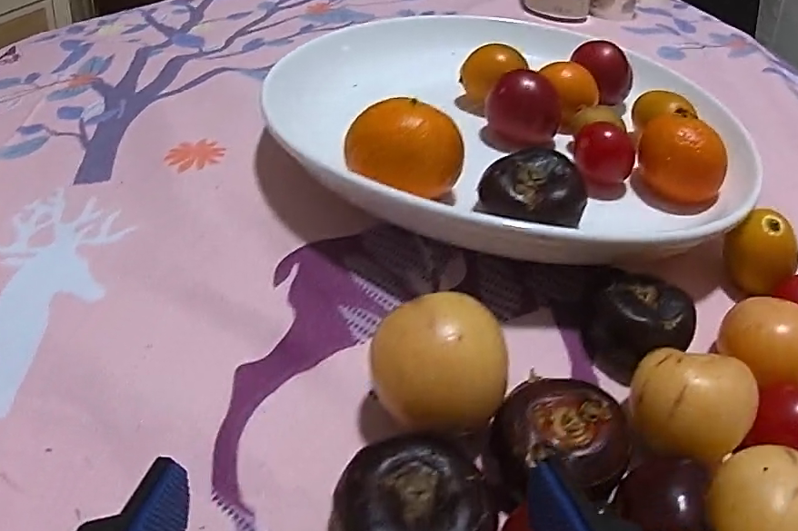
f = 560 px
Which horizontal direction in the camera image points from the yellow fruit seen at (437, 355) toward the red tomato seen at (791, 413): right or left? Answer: right
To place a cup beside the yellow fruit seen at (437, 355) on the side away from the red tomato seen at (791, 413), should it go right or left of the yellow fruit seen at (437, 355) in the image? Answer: left
